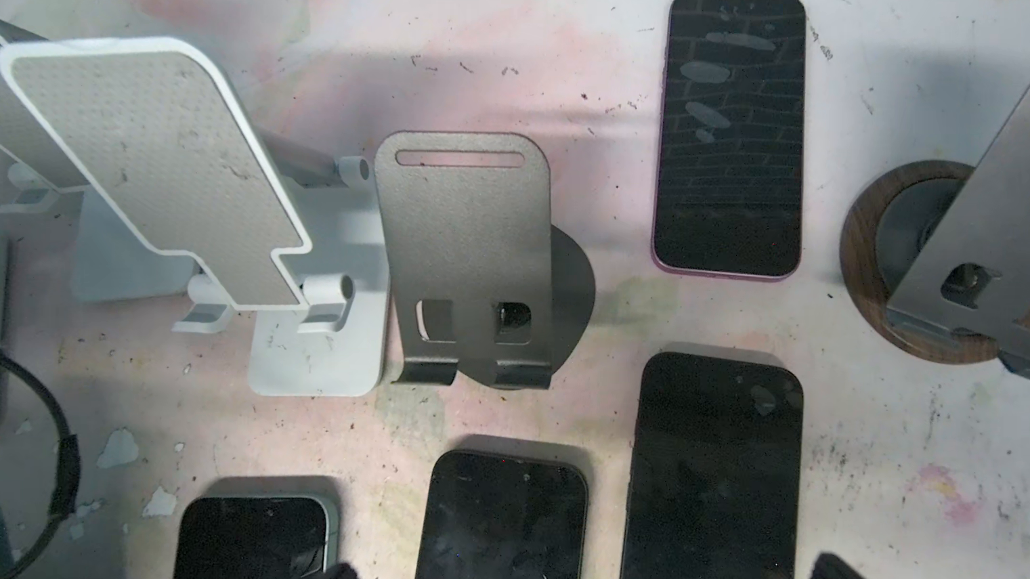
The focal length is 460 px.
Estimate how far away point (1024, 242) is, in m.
0.161
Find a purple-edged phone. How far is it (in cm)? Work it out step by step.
Pixel: (729, 135)
Edges: (661, 131), (804, 137)
Size in the image = √((804 - 661)² + (137 - 131)²) = 143 px
Physical size ≈ 7.1 cm
Distance from the camera = focal length · physical size / size in the image = 460 · 7.1 / 143 = 22.8 cm
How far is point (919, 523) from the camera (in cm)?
20.0
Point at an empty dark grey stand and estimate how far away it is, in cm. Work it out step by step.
Pixel: (468, 248)
Edges: (475, 132), (499, 389)
Size in the image = √((499 - 475)² + (389 - 132)²) = 258 px
Physical size ≈ 8.4 cm
Distance from the camera = focal length · physical size / size in the image = 460 · 8.4 / 258 = 15.0 cm
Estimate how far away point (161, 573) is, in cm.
21.2
